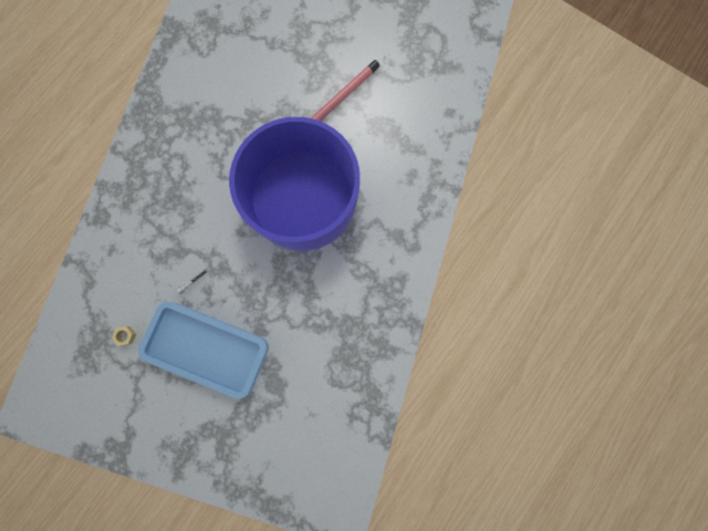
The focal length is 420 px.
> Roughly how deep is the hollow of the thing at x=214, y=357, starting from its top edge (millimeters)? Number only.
8
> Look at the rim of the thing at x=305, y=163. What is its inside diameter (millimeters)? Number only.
102
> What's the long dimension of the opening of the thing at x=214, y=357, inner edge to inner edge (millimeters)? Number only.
96
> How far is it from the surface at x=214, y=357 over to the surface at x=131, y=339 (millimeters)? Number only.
78
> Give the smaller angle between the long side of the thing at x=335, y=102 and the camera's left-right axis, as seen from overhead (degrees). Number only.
45
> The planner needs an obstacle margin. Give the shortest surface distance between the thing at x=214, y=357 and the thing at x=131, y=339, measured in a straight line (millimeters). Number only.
13
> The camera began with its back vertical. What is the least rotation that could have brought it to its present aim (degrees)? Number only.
81
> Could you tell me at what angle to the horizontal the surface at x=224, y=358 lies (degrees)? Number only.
0
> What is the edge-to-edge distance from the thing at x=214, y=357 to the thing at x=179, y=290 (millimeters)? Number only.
9
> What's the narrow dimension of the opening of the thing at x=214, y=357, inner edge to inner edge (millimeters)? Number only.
45
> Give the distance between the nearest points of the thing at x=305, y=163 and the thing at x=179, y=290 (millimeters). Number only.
62
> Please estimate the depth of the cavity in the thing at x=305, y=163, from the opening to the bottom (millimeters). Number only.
54
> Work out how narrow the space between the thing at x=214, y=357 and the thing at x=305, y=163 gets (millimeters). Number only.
84
